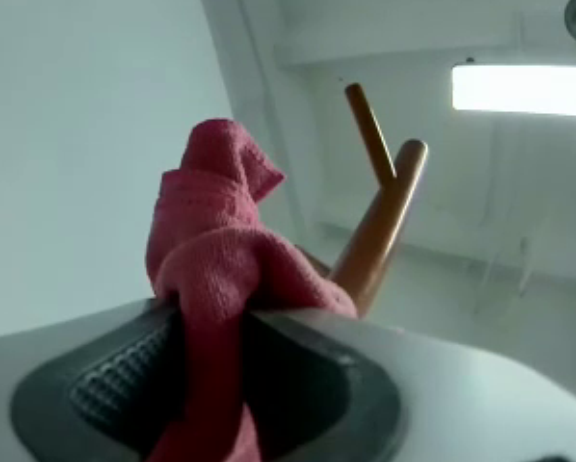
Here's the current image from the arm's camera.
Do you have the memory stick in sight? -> no
